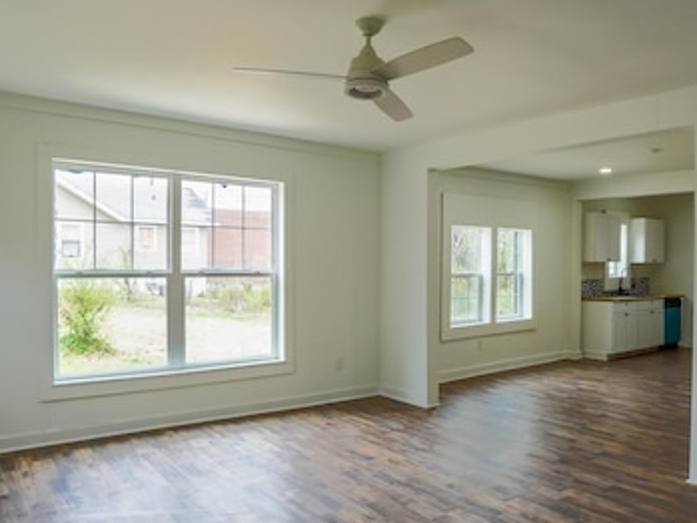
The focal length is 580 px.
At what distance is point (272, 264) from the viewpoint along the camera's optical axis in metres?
5.61

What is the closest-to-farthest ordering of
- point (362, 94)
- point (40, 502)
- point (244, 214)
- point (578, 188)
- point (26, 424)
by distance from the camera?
point (362, 94) → point (40, 502) → point (26, 424) → point (244, 214) → point (578, 188)

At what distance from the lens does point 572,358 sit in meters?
8.34

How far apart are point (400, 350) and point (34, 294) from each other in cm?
330

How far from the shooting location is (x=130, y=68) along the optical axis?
3.63 meters

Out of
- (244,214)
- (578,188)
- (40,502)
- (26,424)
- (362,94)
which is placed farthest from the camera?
(578,188)

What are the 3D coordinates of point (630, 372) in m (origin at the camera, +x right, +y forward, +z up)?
(3.61, 7.26, -1.42)

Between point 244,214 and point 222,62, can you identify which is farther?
point 244,214

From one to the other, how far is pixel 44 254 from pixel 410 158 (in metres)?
3.35

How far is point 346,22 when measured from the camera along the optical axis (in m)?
2.85

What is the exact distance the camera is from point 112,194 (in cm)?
481

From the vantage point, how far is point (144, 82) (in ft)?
12.8

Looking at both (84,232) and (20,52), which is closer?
(20,52)

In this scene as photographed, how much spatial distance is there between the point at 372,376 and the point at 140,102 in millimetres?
3479

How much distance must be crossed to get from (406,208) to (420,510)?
10.7 ft

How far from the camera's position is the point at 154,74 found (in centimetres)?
374

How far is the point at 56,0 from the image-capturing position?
2.73 meters

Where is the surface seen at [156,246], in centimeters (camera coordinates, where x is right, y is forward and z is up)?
(-162, 500, 12)

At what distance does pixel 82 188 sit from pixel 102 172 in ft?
0.65

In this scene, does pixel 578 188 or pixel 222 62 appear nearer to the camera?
pixel 222 62

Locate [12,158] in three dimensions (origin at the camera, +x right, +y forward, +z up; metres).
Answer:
(-2.42, 4.33, 0.74)

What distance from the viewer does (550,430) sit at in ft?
15.7

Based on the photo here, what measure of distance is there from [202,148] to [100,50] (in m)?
1.79
